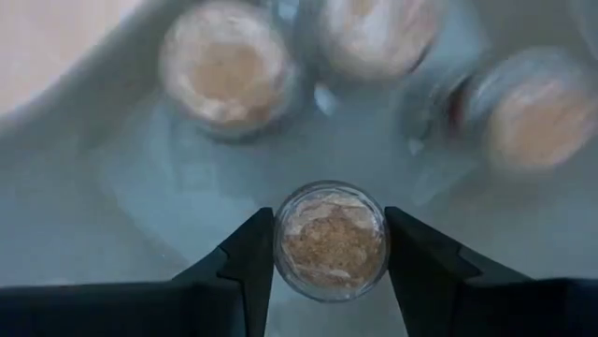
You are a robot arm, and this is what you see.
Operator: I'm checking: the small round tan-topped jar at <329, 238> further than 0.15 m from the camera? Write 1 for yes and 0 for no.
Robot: 0
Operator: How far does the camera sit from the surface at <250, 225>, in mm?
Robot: Somewhere near 89 mm.
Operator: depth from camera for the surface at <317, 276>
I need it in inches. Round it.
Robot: It's about 4 in away.
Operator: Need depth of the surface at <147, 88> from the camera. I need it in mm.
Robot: The depth is 140 mm.
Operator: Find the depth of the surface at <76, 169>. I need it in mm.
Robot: Maybe 146 mm.
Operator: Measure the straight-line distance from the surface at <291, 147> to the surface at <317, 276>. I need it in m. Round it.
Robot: It comes to 0.07 m.
